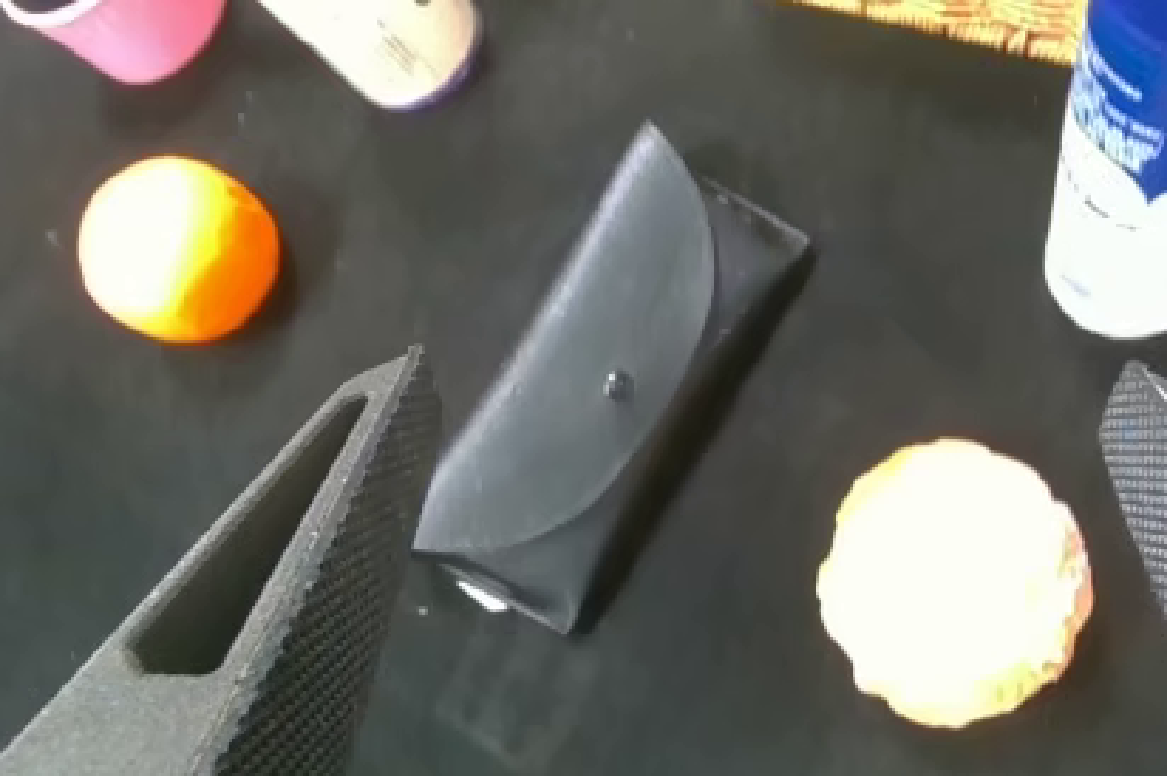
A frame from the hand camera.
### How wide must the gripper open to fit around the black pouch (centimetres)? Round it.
6 centimetres

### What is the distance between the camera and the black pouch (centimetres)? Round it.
31 centimetres

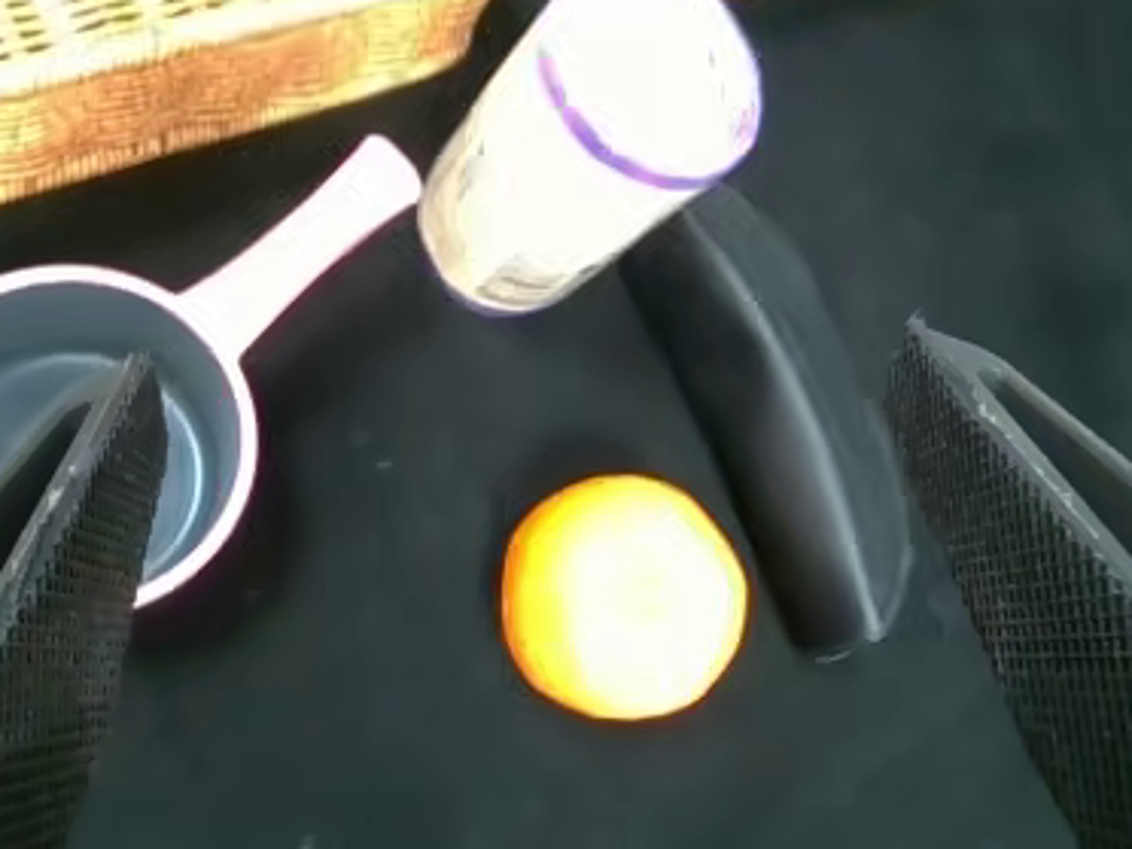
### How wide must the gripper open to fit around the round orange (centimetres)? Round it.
7 centimetres

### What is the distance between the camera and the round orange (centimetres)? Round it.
28 centimetres

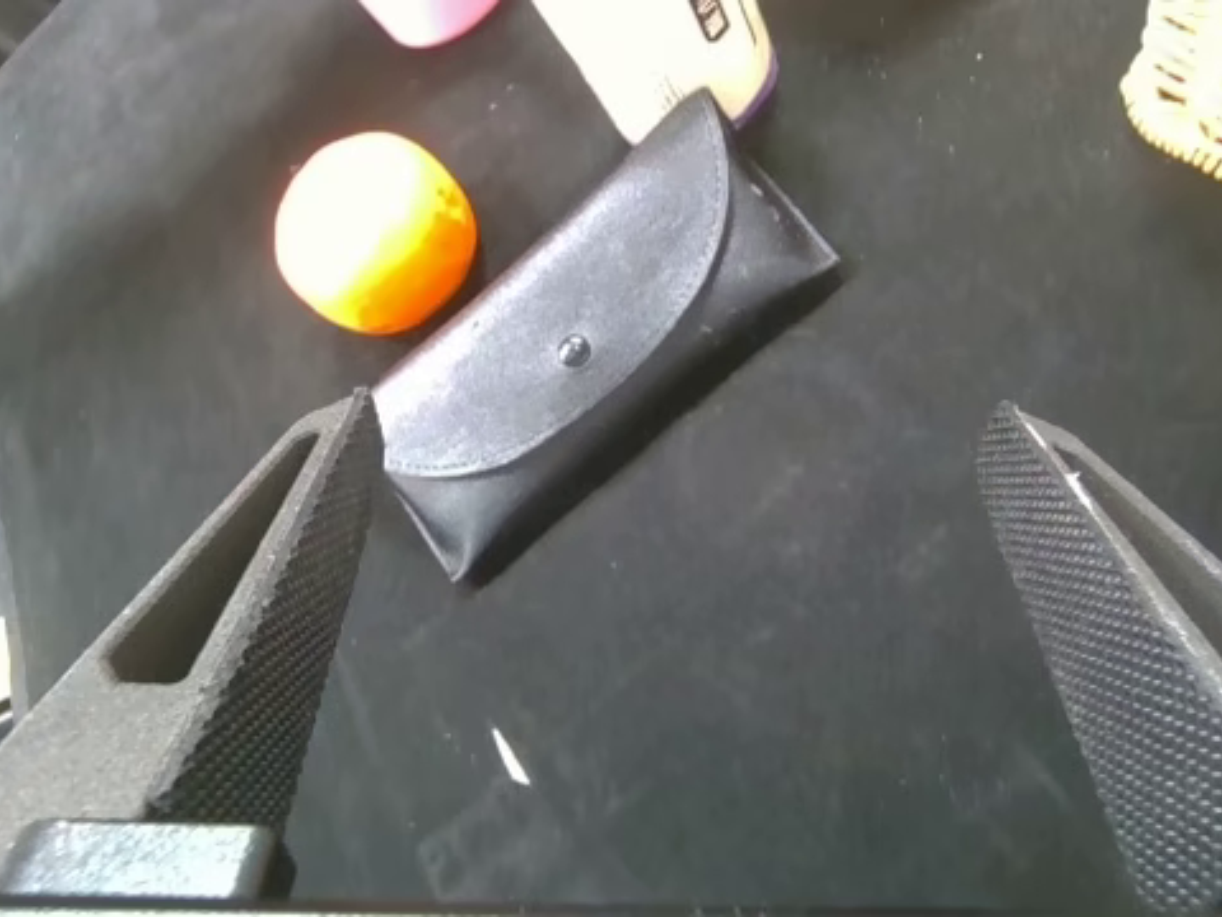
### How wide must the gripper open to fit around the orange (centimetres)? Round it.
7 centimetres

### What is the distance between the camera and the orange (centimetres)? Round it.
30 centimetres

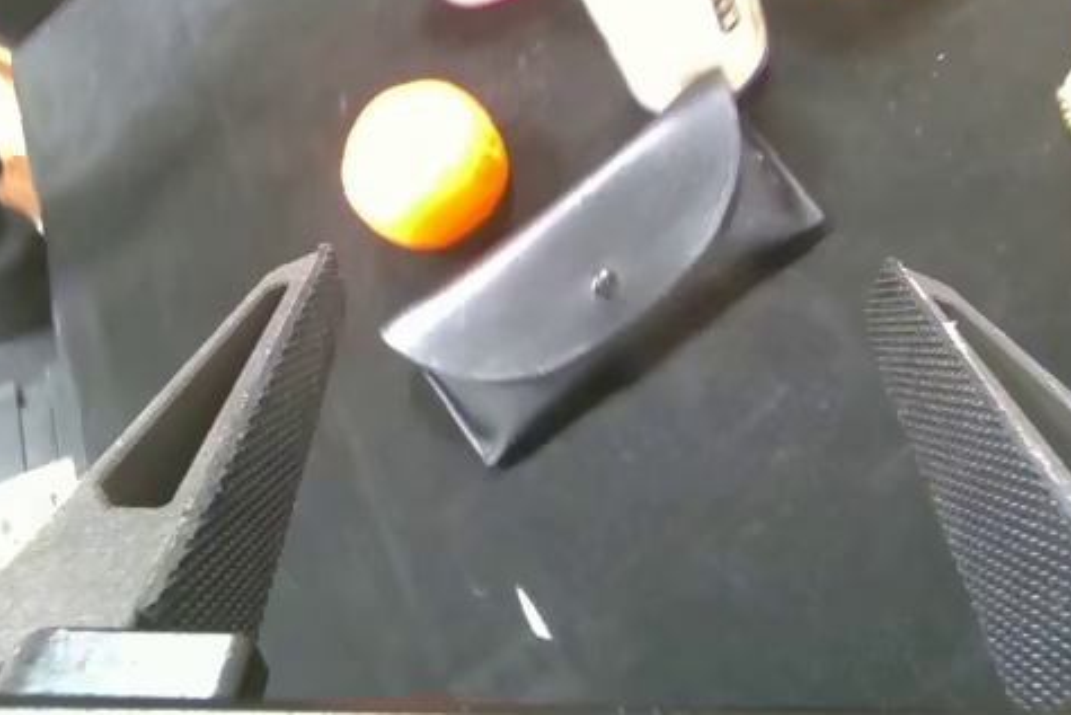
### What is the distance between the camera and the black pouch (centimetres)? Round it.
27 centimetres

